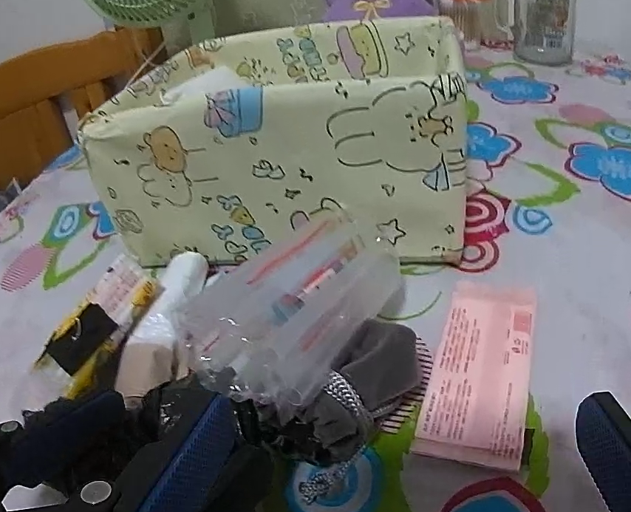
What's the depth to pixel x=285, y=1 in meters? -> 0.623 meters
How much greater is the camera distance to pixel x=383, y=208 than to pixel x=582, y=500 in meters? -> 0.089 meters
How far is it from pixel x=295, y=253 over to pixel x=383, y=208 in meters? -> 0.062 meters
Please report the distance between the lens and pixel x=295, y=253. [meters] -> 0.163 meters
